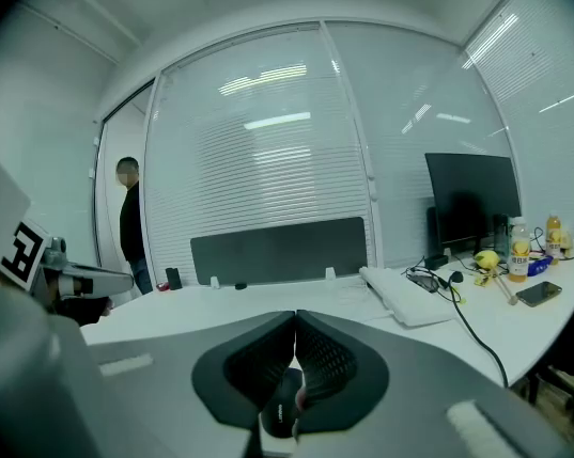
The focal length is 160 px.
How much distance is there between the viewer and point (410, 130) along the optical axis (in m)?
0.571

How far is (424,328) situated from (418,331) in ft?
0.062

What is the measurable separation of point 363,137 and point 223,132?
0.663m

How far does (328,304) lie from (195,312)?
450mm

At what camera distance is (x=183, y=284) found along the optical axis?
0.782 m

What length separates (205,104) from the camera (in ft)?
2.398

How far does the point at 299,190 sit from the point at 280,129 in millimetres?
302

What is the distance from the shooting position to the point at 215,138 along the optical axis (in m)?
0.723

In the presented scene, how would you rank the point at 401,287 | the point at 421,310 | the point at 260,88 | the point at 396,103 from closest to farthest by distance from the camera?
1. the point at 421,310
2. the point at 401,287
3. the point at 396,103
4. the point at 260,88

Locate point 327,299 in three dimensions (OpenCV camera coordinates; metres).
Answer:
(0.127, 0.224, 0.475)

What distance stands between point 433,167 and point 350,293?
1.814ft

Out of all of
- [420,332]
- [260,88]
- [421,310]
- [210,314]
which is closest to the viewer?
[420,332]

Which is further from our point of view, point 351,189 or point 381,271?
point 351,189

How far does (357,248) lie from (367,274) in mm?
128

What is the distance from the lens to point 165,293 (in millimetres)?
688

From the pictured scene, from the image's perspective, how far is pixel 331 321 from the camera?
8.4 cm

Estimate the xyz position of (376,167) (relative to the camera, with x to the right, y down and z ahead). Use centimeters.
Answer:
(38.3, -26.9, 61.1)

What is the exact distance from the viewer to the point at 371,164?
613mm

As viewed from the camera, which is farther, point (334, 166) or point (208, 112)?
point (208, 112)

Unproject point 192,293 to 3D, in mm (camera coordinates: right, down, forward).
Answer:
(-442, 297, 671)

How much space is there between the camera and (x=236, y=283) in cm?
70.3

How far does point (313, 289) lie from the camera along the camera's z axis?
56.8cm

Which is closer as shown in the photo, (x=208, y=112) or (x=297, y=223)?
(x=297, y=223)
